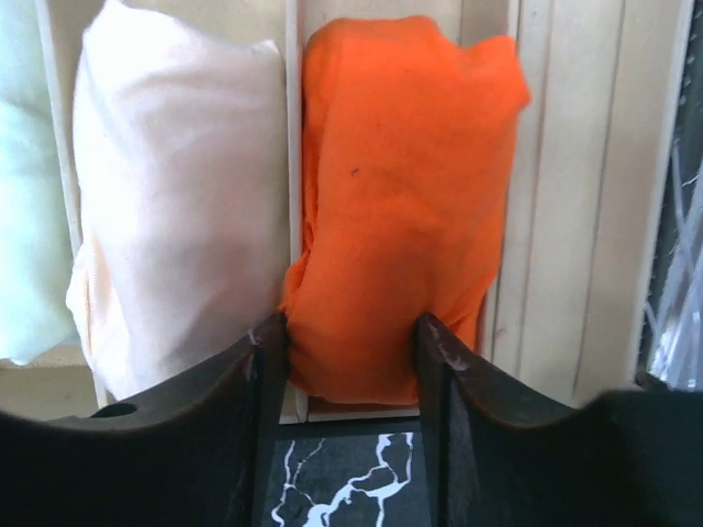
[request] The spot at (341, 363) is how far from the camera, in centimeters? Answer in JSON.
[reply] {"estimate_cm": 14.0}
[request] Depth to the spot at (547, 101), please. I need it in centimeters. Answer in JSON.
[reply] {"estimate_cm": 15.0}
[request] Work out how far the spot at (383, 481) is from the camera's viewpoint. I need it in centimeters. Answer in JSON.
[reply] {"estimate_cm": 21.5}
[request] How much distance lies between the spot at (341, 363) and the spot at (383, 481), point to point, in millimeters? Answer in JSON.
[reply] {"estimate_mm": 104}
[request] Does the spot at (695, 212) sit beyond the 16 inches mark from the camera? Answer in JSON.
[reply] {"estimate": false}
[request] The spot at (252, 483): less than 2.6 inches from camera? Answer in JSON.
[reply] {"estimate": false}
